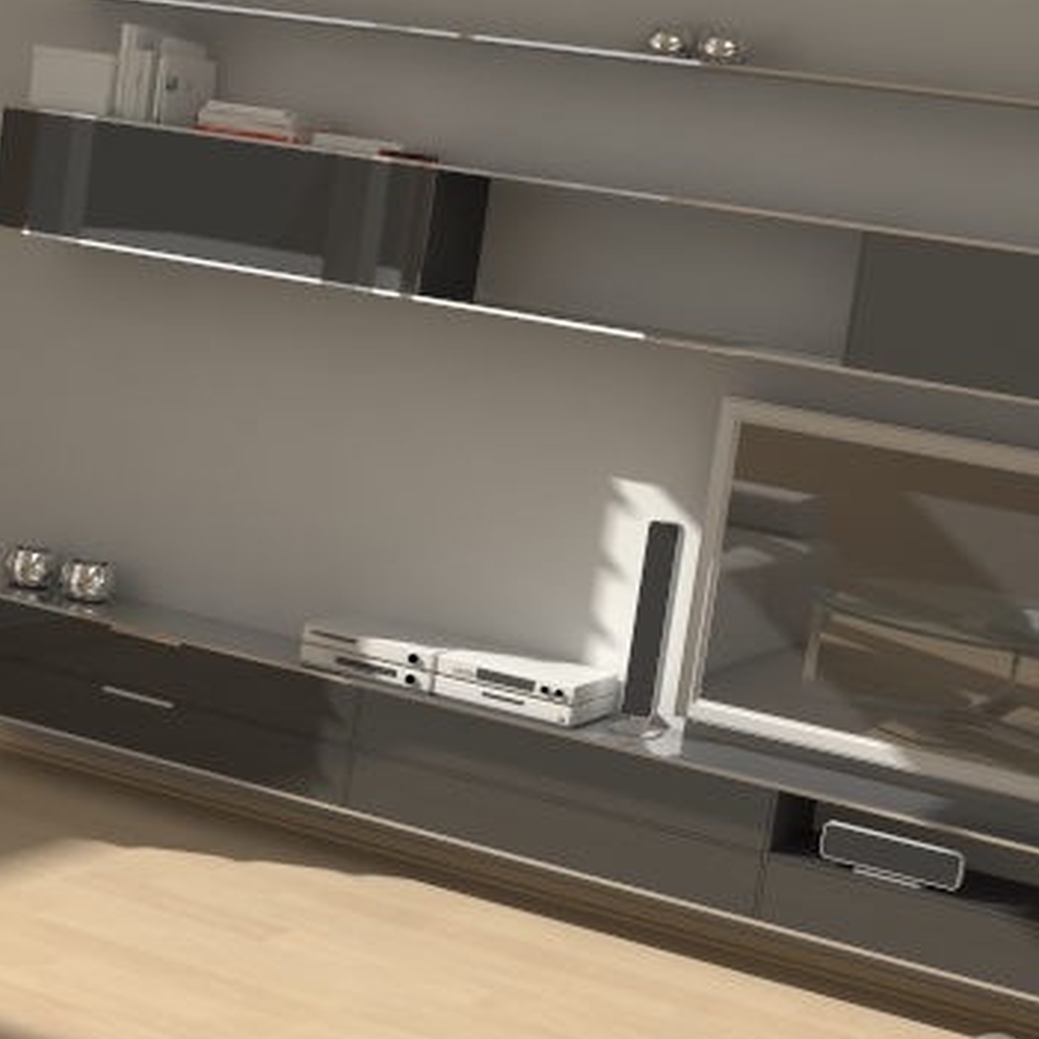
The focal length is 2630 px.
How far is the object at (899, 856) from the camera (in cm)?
554.1
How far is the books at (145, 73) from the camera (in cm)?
644.1
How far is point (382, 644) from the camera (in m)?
6.157
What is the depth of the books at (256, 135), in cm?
626.3
